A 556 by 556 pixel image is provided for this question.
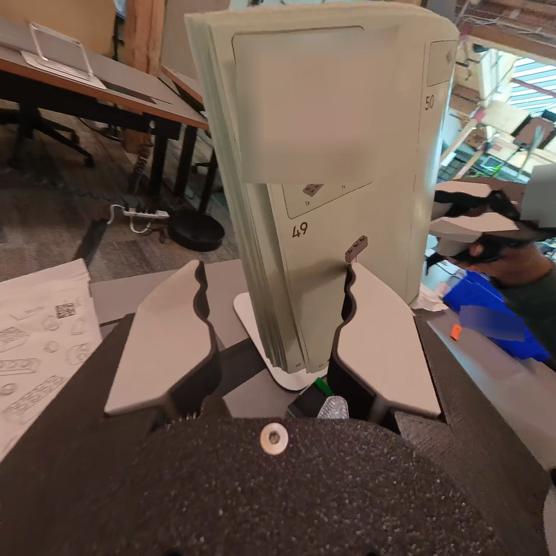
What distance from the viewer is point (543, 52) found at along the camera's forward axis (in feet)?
11.125

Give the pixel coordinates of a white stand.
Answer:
[255,340]

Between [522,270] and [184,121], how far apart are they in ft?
4.730

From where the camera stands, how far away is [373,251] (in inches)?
5.76

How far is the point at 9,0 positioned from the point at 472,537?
1525mm

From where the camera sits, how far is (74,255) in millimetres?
1117

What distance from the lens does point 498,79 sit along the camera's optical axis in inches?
190.63

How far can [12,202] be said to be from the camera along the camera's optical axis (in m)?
1.186

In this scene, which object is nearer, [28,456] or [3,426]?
[28,456]

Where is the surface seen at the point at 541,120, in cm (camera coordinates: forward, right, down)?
(222.6, 251.9, -150.7)

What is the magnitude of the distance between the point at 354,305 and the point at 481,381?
613 mm

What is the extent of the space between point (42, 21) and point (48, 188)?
2.678 ft

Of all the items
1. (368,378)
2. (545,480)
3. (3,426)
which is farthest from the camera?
(545,480)

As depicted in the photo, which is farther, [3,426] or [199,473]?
[3,426]

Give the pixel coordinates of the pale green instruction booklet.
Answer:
(325, 144)

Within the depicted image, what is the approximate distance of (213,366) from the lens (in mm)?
71

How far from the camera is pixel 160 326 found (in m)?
0.081

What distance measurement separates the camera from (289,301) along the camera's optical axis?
0.123 metres

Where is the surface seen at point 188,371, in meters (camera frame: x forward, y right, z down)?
(0.066, -0.025, 0.027)
